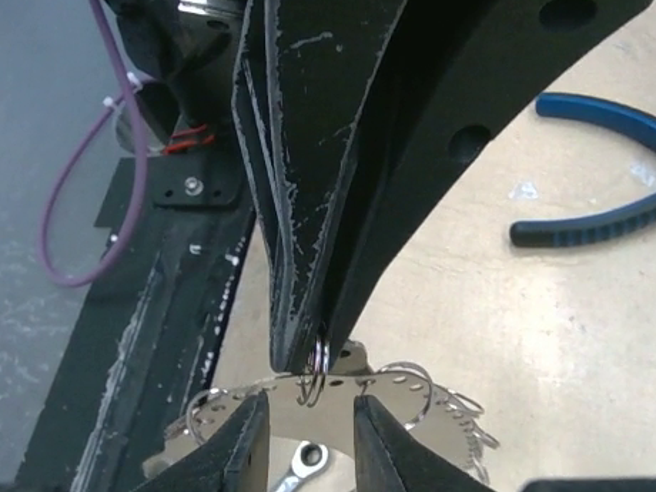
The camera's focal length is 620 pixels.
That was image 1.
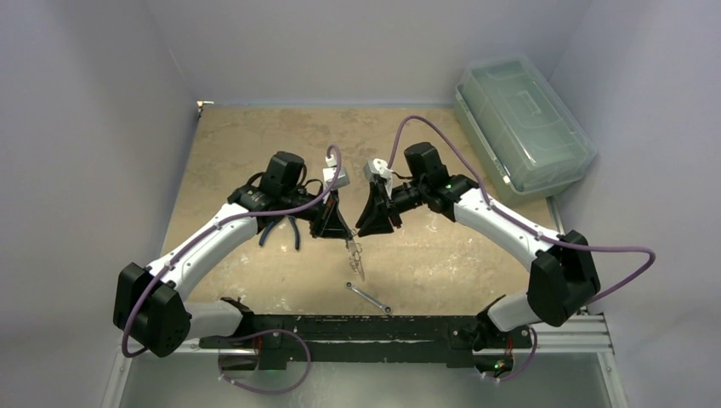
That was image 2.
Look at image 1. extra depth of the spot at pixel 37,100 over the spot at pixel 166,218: 11.8 cm
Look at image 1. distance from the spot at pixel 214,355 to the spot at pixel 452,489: 32.4 cm
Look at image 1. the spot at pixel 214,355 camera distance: 39.2 cm
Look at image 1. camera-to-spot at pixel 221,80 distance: 44.9 cm
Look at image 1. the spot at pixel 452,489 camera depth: 8.2 cm
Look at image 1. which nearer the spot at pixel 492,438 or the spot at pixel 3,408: The spot at pixel 492,438
